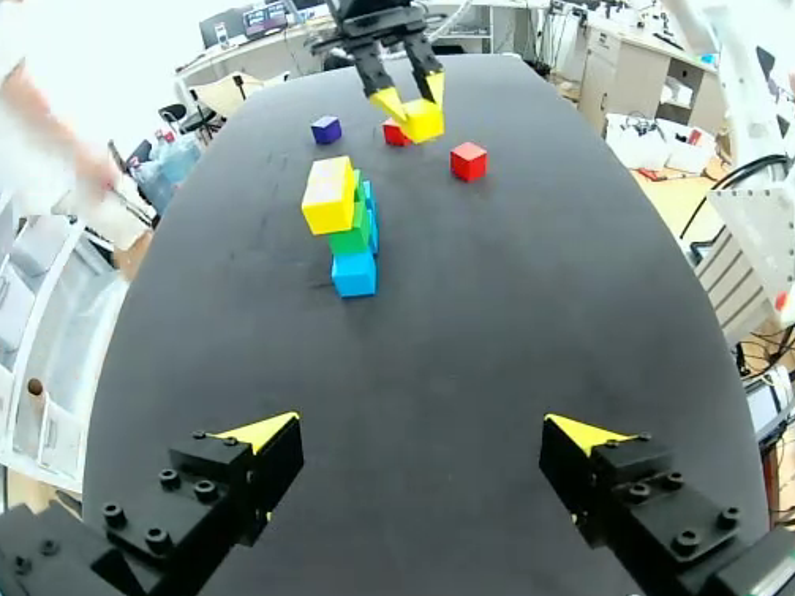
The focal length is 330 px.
Q1. how wide the end blue cube at pixel (353, 271) is? Answer in a sentence.
A1. I'd estimate 3.6 cm.

Q2. How far back from the lens is the yellow cube at pixel (329, 196)? Answer in a sentence.
A2. Its depth is about 22.5 cm.

